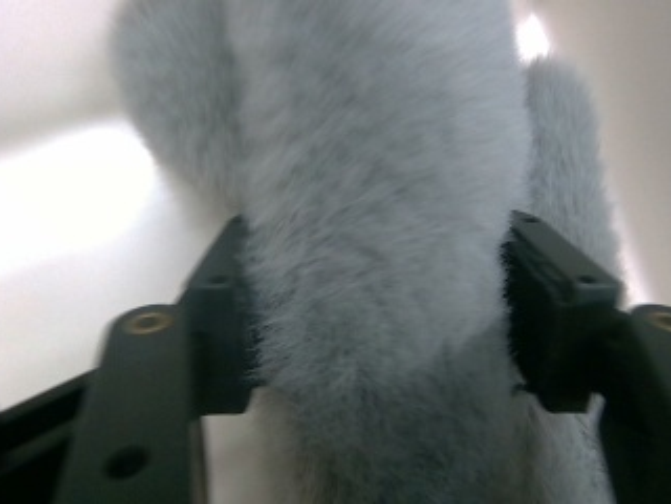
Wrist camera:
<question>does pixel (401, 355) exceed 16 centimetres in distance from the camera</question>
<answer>no</answer>
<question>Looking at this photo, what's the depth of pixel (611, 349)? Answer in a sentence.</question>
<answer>Pixel (611, 349) sits about 7.2 centimetres away.</answer>
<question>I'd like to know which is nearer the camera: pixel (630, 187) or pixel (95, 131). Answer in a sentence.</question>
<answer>Pixel (95, 131) is nearer.</answer>
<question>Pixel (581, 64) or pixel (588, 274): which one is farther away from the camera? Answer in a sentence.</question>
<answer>My answer is pixel (581, 64).</answer>
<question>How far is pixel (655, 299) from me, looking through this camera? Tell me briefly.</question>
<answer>Somewhere near 16.5 centimetres.</answer>
